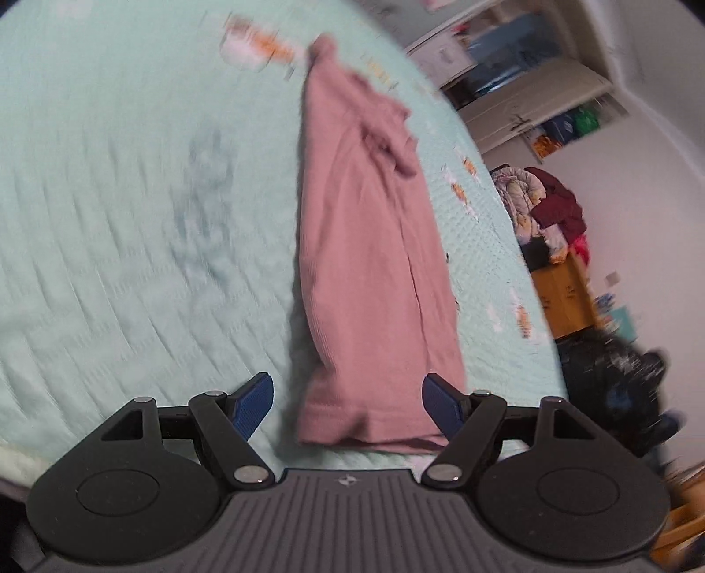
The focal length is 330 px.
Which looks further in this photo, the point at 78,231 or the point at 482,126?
the point at 482,126

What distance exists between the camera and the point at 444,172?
66.4 centimetres

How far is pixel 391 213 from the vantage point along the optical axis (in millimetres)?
303

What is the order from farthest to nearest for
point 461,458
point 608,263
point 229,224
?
point 608,263, point 229,224, point 461,458

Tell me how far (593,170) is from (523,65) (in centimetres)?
326.2

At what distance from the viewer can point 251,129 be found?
235 mm

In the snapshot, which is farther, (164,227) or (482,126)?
(482,126)

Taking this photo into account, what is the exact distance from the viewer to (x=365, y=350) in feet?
0.65

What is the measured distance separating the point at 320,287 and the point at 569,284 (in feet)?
5.59

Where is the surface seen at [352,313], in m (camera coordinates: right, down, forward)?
(0.004, 0.009, 0.205)

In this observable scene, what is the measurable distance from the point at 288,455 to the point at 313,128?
0.27m

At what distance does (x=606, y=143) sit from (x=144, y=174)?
305.1cm

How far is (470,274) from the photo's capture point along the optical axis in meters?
0.50

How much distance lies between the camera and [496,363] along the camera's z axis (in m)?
0.44

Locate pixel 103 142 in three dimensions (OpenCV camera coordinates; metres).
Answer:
(-0.138, -0.089, 0.131)

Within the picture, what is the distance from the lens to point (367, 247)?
0.807ft

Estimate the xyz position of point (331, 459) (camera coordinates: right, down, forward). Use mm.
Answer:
(-9, 92, 173)

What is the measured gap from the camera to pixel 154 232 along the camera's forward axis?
0.480 feet

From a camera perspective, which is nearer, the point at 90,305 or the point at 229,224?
the point at 90,305

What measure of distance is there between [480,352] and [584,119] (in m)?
2.94

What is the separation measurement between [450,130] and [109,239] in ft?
3.85

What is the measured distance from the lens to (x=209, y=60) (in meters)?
0.23

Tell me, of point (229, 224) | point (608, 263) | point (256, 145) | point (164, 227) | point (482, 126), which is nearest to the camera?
point (164, 227)
